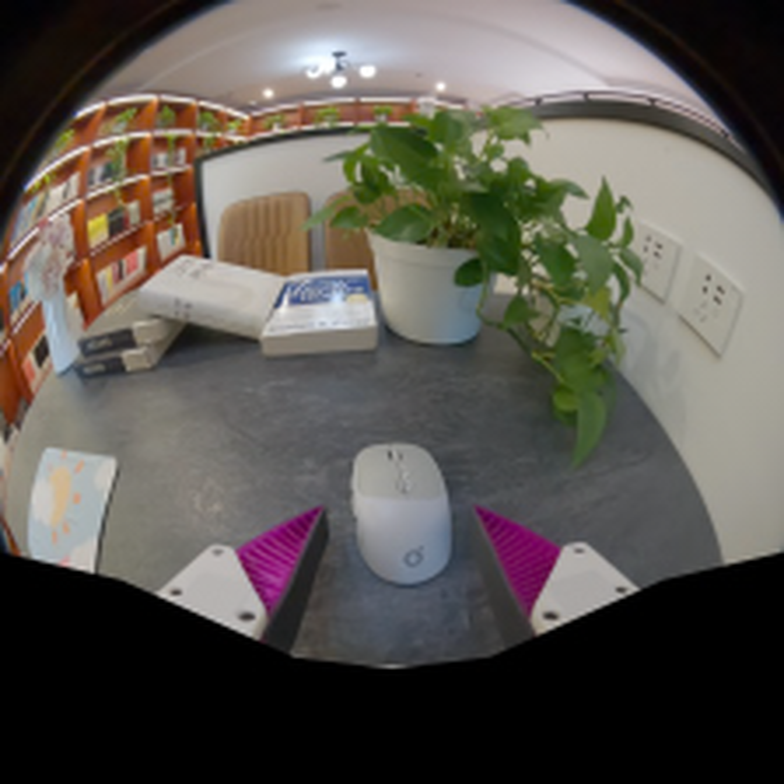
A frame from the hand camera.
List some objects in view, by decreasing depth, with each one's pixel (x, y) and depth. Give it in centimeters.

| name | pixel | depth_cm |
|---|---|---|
| wooden chair | [264, 232] | 104.1 |
| wooden chair | [344, 250] | 88.1 |
| white book | [316, 313] | 37.6 |
| white book | [190, 288] | 33.5 |
| potted green plant | [463, 236] | 27.6 |
| white computer mouse | [400, 498] | 17.6 |

